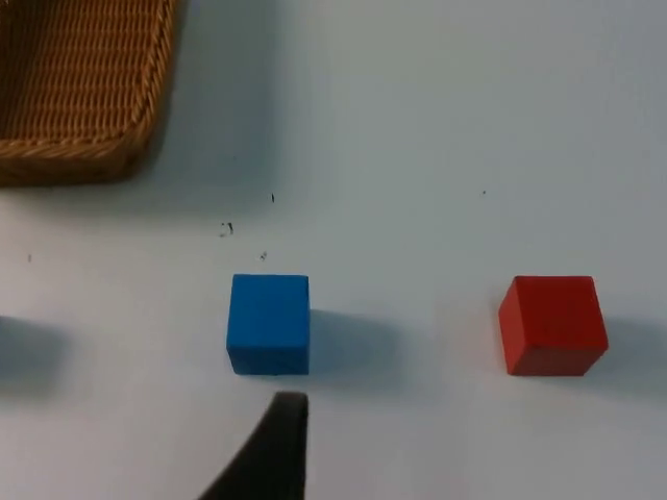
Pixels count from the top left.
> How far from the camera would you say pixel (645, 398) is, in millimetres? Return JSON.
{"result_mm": 419}
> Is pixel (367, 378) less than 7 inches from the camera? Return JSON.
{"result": false}
